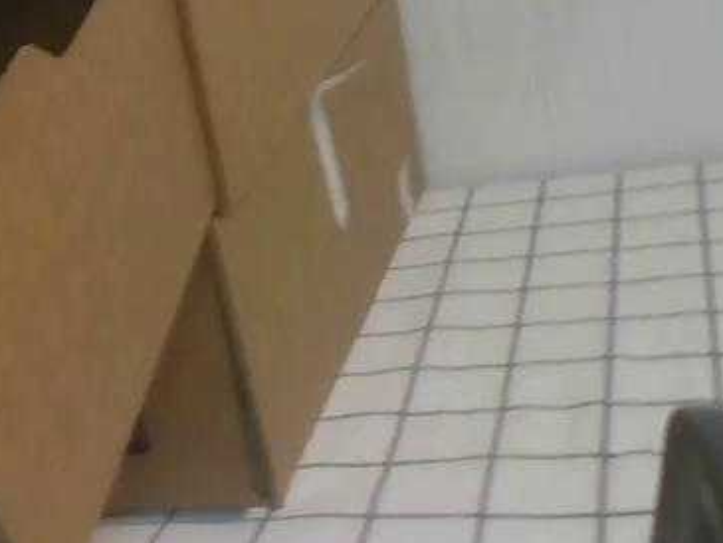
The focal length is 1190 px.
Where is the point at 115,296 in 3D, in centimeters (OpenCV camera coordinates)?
(-8.0, 0.8, 38.4)

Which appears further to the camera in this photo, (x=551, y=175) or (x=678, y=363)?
(x=551, y=175)

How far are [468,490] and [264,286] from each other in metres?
0.13

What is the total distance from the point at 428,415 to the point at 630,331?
4.56 inches

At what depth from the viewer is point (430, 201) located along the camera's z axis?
818 mm

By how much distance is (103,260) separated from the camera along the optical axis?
1.238 ft

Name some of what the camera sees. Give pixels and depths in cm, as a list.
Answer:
- drawer (48, 272): 34.2 cm

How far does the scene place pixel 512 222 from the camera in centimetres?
76.0

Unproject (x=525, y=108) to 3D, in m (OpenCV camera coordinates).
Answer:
(0.107, -0.107, 0.793)

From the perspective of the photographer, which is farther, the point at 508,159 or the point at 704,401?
the point at 508,159

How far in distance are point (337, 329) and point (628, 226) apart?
20.2 cm

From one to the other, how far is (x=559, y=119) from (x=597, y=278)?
15.7 centimetres

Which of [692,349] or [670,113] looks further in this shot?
[670,113]

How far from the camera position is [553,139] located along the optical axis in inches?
31.54

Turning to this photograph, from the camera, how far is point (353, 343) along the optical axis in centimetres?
66.0

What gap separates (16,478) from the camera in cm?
31.8

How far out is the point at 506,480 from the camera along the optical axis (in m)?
0.53

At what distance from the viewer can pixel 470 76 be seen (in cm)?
78.8
